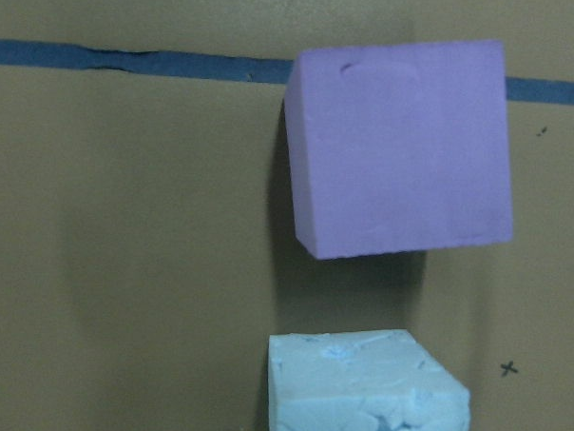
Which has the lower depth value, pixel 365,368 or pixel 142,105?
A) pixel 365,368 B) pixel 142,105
A)
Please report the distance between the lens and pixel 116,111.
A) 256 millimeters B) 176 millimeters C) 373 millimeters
B)
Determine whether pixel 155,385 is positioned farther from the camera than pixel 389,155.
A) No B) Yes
B)
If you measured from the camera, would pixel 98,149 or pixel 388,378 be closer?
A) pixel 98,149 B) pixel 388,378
B)
